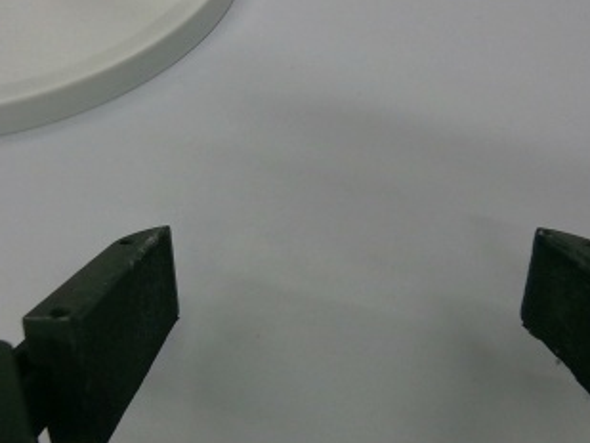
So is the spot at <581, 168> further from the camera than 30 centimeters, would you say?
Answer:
No.
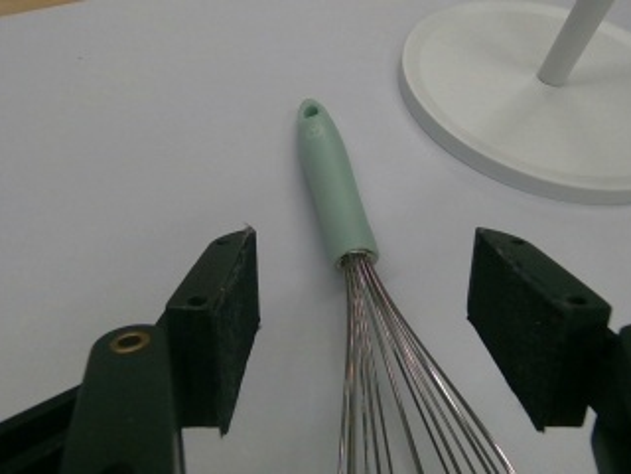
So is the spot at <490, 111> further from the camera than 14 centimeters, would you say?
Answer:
Yes.
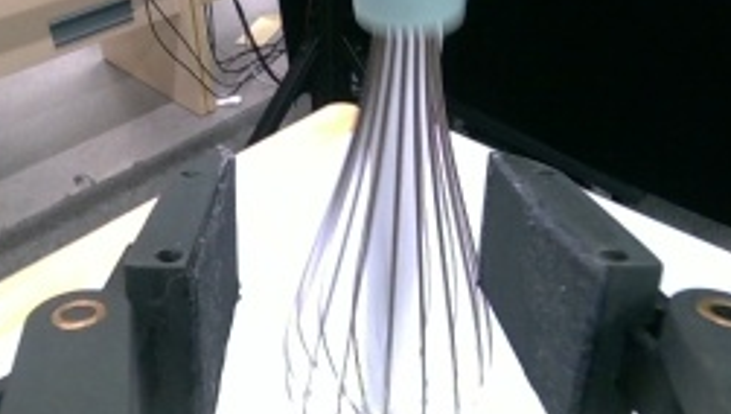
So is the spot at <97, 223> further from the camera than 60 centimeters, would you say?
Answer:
Yes.
